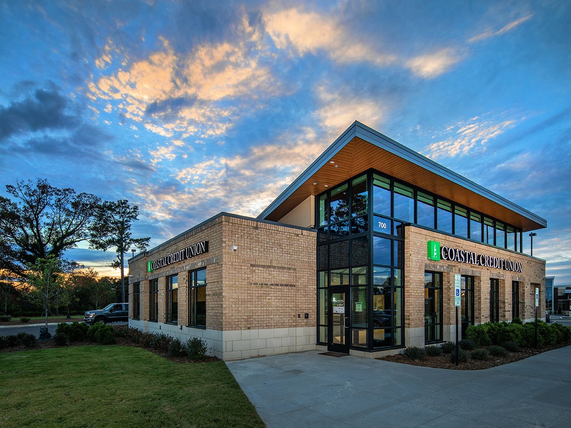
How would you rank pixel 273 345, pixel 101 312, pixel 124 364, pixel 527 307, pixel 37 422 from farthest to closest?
pixel 101 312
pixel 527 307
pixel 273 345
pixel 124 364
pixel 37 422

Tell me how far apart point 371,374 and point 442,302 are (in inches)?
298

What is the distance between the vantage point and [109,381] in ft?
26.8

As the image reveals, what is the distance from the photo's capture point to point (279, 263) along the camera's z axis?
42.4 feet

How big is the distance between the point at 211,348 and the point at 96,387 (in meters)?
4.49

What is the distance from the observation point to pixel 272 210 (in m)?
18.2

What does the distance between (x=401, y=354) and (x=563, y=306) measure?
257ft

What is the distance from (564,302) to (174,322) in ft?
267

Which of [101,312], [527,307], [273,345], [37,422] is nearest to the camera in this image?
[37,422]

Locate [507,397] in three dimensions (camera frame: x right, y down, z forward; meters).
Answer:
(4.38, 3.62, 7.16)

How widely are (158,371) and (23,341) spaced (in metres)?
9.09

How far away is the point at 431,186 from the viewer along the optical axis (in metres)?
14.7

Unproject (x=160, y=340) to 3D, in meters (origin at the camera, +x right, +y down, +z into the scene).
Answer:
(-4.60, 4.65, 12.90)

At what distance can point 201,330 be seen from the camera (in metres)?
12.6

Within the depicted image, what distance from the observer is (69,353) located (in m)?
12.6

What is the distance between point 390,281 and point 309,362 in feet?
13.7

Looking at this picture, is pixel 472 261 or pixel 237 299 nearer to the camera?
pixel 237 299

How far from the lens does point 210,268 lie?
1238cm

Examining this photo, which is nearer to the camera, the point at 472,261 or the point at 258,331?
the point at 258,331

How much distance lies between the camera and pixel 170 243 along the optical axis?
1714 centimetres

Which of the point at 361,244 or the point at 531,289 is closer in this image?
the point at 361,244

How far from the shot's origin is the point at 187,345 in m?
11.4

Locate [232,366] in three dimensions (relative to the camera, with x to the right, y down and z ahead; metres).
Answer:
(-1.51, 4.35, 10.10)
